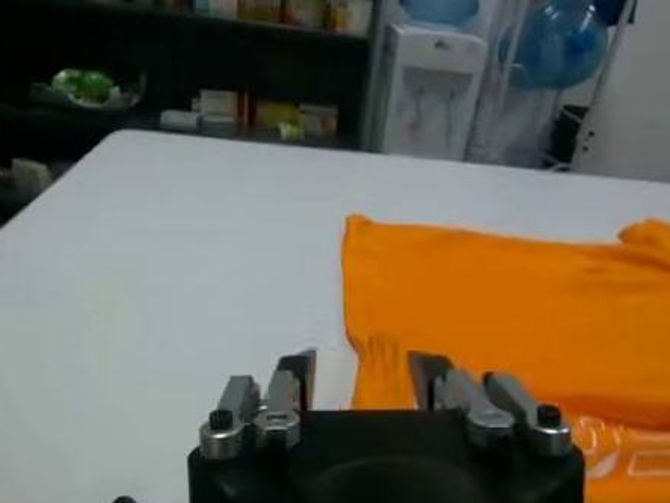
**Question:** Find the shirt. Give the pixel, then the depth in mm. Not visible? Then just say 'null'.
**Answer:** <584, 327>, 414 millimeters

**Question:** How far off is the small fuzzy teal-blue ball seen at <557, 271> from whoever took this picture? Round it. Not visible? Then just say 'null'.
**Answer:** null

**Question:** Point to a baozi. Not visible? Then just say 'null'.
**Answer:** null

